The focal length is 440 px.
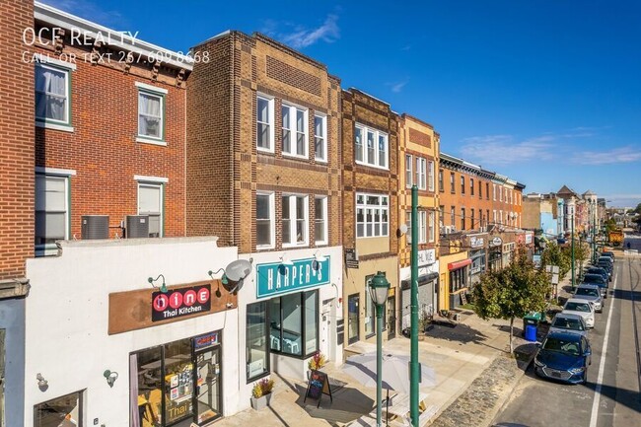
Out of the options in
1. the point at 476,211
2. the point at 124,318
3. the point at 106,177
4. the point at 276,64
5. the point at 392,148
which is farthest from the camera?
the point at 476,211

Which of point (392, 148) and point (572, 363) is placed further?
point (392, 148)

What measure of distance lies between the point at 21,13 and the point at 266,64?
7709 millimetres

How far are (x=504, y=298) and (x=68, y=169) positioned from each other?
18232 mm

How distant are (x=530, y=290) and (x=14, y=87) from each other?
20.1 meters

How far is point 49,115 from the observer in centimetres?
1188

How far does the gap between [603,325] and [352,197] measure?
19.0 m

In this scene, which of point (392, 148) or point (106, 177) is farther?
point (392, 148)

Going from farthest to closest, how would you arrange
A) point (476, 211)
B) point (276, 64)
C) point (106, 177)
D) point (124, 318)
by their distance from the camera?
point (476, 211) > point (276, 64) > point (106, 177) > point (124, 318)

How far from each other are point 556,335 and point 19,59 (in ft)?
69.3

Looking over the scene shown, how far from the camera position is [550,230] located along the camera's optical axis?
71500 mm

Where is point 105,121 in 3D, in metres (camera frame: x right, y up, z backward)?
(-6.38, 2.71, -12.98)

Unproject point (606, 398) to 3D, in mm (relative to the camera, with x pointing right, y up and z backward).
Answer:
(10157, -6573, -15547)

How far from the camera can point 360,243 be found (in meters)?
21.0

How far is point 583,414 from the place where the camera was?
46.7 feet

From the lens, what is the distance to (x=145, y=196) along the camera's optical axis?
47.1 feet

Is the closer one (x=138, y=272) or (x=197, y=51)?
(x=138, y=272)

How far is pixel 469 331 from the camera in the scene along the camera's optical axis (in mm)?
24375

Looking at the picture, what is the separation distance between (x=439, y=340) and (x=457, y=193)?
15.3m

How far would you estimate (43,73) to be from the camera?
38.5 ft

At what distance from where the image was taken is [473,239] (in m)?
33.7

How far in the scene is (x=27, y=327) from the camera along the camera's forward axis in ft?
29.9

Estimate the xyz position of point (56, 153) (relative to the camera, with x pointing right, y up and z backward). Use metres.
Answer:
(-7.15, 1.63, -11.89)
